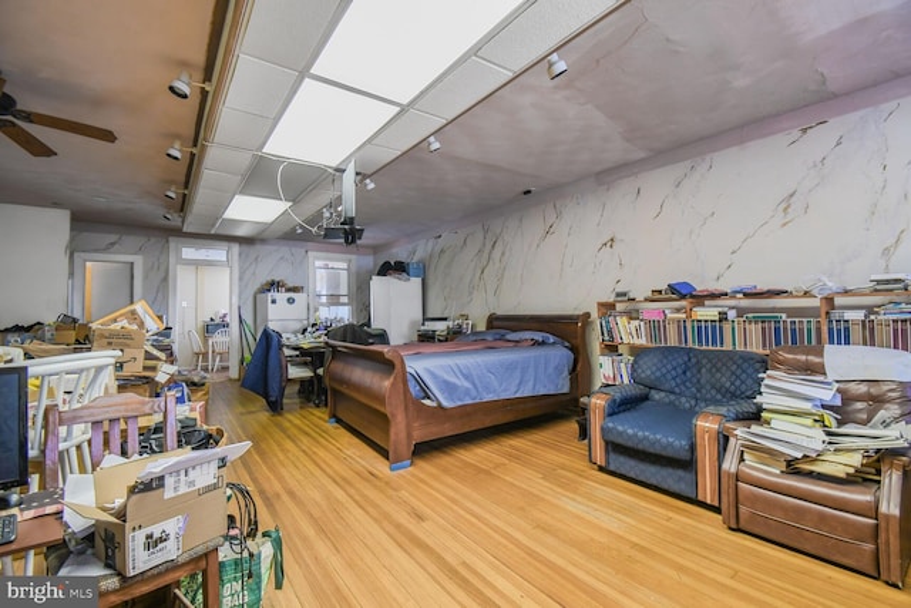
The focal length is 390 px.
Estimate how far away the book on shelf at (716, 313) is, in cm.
301.6
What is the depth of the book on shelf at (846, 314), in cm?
244.8
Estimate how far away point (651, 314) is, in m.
3.36
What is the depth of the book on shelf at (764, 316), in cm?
281.4
